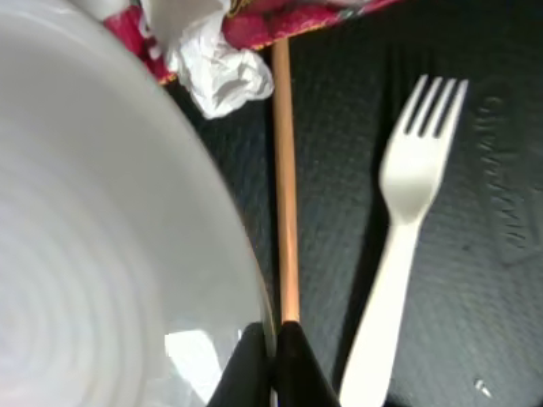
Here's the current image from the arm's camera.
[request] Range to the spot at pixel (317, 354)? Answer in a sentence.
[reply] The depth of the spot at pixel (317, 354) is 20.3 cm.
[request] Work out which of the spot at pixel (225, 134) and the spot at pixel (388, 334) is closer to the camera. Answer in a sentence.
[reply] When the spot at pixel (225, 134) and the spot at pixel (388, 334) are compared by distance to the camera, the closer is the spot at pixel (225, 134).
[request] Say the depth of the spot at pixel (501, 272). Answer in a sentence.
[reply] Along the camera's viewing axis, the spot at pixel (501, 272) is 20.0 cm out.
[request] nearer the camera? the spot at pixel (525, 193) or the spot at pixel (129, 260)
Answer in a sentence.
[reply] From the camera's viewpoint, the closer of the spot at pixel (525, 193) and the spot at pixel (129, 260) is the spot at pixel (129, 260).
